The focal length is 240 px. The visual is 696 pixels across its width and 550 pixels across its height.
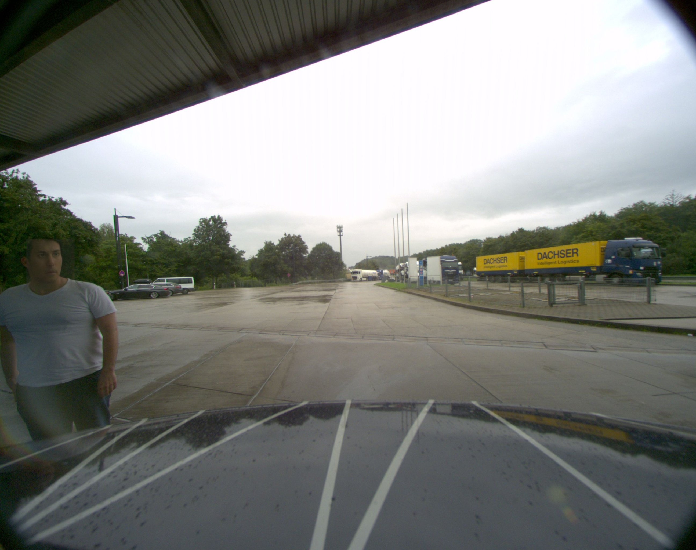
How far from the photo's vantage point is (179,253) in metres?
41.8

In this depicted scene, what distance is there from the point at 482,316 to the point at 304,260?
177 feet

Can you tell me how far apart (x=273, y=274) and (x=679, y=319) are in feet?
185

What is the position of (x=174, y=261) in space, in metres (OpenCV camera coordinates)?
(-28.65, -2.73, 40.07)

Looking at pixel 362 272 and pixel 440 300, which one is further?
pixel 362 272

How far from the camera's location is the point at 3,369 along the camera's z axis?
138 centimetres

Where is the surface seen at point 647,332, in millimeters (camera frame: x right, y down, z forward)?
(6925, 1259, 5670)

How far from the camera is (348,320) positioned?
9.08 metres

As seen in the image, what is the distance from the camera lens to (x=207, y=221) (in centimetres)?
4299

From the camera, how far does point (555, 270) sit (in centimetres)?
2578

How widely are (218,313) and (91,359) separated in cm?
1152

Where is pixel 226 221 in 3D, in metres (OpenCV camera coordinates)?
(-23.14, -10.62, 46.10)

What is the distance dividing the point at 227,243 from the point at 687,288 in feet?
179

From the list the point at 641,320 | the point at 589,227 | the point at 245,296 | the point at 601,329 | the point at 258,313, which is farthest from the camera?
the point at 589,227

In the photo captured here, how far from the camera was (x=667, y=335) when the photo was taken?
5461 millimetres

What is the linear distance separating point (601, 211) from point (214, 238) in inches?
2543

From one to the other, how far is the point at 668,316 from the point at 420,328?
721 cm

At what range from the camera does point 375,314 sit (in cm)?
1027

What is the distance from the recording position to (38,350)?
145cm

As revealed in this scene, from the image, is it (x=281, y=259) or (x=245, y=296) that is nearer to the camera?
(x=245, y=296)

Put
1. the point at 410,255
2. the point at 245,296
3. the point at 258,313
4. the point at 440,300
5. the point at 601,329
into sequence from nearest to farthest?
the point at 601,329, the point at 258,313, the point at 440,300, the point at 245,296, the point at 410,255

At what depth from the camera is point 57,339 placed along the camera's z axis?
1510 mm

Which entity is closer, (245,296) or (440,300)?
(440,300)
